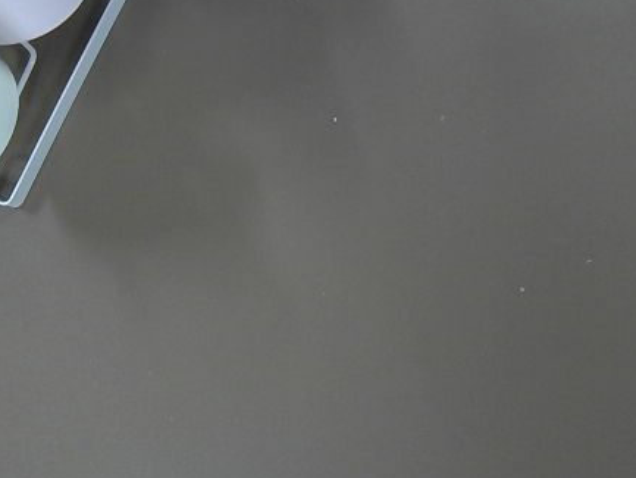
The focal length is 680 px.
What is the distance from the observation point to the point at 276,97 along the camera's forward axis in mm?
374

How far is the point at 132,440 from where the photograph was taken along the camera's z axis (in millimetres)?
367

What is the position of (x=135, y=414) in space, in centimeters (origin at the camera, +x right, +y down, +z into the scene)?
(-9.7, 9.3, 36.8)

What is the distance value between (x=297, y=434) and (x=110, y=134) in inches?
7.56

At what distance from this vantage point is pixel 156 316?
14.57 inches

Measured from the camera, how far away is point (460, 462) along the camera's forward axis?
36.3 centimetres

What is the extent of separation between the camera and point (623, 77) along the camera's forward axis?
0.37 m

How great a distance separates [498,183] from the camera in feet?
1.21

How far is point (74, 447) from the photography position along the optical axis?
368 mm

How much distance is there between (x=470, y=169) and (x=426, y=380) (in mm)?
114

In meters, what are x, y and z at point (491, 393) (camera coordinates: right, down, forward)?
(0.091, 0.081, 0.364)

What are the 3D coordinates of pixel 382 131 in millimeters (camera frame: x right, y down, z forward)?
(35, -59, 372)

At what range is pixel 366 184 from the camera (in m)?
0.37

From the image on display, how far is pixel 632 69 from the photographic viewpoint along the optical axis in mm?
370

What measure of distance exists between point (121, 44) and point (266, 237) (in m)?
0.14

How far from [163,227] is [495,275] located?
0.593 feet

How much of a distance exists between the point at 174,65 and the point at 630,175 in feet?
0.84

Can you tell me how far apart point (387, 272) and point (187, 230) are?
0.363ft
